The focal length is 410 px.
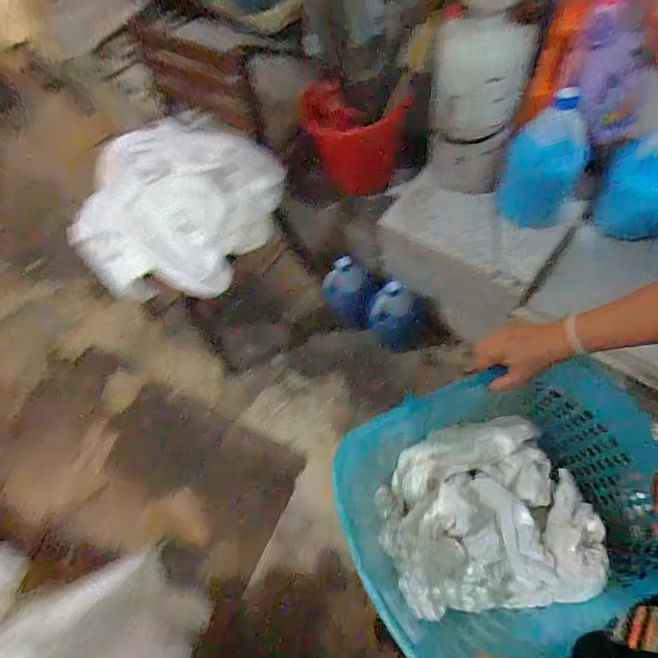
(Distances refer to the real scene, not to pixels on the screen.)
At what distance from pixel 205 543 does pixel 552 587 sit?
90.8cm

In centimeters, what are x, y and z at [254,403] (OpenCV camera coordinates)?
(-23.9, 23.9, 130.2)

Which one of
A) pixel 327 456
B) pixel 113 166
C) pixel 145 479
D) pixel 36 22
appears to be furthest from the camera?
pixel 36 22

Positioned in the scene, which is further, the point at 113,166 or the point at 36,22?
the point at 36,22

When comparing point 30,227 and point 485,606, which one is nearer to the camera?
point 485,606

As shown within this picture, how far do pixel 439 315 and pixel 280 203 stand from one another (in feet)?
1.79

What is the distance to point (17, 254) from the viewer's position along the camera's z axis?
191.4 centimetres

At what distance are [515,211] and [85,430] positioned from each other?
5.031 ft

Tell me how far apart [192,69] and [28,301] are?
1.50m

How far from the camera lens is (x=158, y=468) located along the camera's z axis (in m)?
1.41

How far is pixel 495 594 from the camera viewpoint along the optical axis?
2.205 ft

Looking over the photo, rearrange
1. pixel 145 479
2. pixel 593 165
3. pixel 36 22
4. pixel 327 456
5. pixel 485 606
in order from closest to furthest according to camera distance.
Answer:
pixel 485 606 → pixel 593 165 → pixel 327 456 → pixel 145 479 → pixel 36 22

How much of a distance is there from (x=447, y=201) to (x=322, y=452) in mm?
809

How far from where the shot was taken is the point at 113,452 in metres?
1.41

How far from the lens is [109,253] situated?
3.583 feet

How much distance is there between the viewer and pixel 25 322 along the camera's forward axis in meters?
1.90

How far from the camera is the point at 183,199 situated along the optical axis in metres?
1.02

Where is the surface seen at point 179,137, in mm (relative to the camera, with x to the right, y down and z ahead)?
(-371, -472, 1009)

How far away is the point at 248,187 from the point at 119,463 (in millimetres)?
1040

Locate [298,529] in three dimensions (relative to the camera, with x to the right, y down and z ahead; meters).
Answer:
(-0.089, 0.578, 1.177)

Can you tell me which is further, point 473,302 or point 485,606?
point 473,302

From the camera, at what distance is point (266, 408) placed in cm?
129.3

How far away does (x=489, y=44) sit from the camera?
727 millimetres
